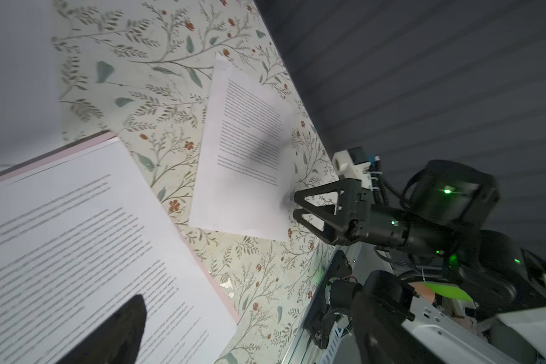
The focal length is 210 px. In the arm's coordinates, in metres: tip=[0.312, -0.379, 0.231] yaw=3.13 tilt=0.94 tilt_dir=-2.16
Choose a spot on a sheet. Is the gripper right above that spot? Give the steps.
Sheet: pixel (241, 197)
Where the gripper would land: (144, 271)
Error right in the picture ~ 0.144 m
Error up in the picture ~ 0.107 m
Picture right, in the arm's axes = (cos(yaw), sin(yaw)) = (cos(3.13), sin(3.13)) = (-1.000, 0.012)
Picture up, in the arm's axes = (-sin(yaw), cos(yaw)) = (-0.012, -1.000)
Move = error right * picture right + error up * picture up = 0.144 * (-1.000, 0.012) + 0.107 * (-0.012, -1.000) = (-0.145, -0.105) m
Target = tip + move = (0.312, -0.379) + (-0.145, -0.105) = (0.167, -0.484) m
Distance to move = sqrt((-0.145)**2 + (-0.105)**2) = 0.179 m
Lined up (within 0.02 m)? 0.179 >= 0.02, so no
